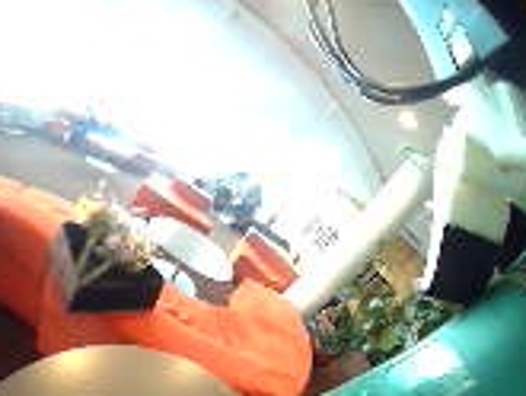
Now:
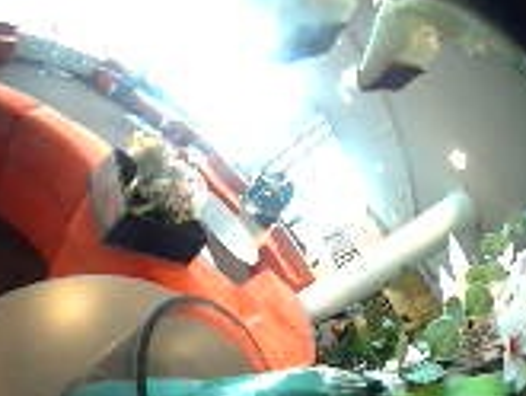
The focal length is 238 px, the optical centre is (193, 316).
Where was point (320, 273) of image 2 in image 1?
[303, 267]
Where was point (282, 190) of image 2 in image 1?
[248, 195]
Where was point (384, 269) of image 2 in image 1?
[364, 249]
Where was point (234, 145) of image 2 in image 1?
[191, 165]
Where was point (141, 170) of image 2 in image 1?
[93, 233]
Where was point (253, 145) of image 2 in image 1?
[212, 158]
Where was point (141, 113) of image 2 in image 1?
[99, 155]
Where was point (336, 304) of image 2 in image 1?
[325, 295]
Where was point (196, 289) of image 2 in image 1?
[163, 329]
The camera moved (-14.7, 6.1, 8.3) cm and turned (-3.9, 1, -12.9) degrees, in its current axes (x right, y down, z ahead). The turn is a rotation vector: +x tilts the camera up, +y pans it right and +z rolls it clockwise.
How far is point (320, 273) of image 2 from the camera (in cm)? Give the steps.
In image 1: (303, 267)
Lens distortion: too large to triangulate
Depth ≈ 475.8 cm
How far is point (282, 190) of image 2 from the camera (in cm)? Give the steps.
In image 1: (248, 195)
Lens distortion: too large to triangulate
Depth ≈ 452.3 cm
